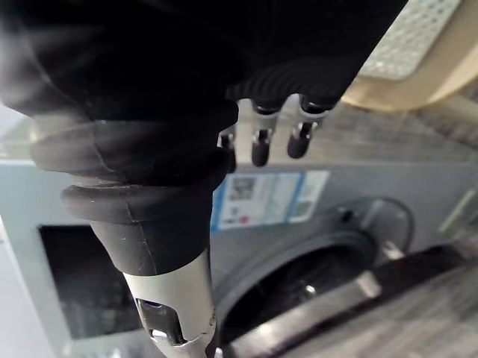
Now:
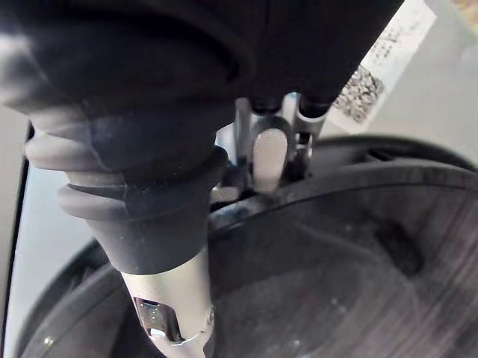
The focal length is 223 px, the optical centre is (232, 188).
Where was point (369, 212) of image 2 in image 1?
[344, 230]
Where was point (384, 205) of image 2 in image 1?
[351, 225]
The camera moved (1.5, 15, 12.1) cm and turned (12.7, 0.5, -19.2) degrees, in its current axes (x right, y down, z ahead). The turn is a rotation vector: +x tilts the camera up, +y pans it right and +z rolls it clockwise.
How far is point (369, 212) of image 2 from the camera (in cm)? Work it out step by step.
In image 1: (344, 230)
Lens distortion: small
Corrected for the turn = (344, 230) rotated by (-12.7, -0.5, 19.2) degrees = (321, 322)
Parallax in y = 322 - 212 = 110 px
Pixels from centre = 322 - 188 = 134 px
Depth = (focal length * move down - pixels from centre * move ahead) / parallax = (223 * 15 - 134 * 12.1) / 110 = (3345 - 1621.4) / 110 = 1723.6 / 110 = 15.7 cm
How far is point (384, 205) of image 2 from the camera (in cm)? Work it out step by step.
In image 1: (351, 225)
Lens distortion: small
Corrected for the turn = (351, 225) rotated by (-12.7, -0.5, 19.2) degrees = (330, 319)
Parallax in y = 319 - 205 = 114 px
Pixels from centre = 319 - 188 = 131 px
Depth = (focal length * move down - pixels from centre * move ahead) / parallax = (223 * 15 - 131 * 12.1) / 114 = (3345 - 1585.1) / 114 = 1759.9 / 114 = 15.4 cm
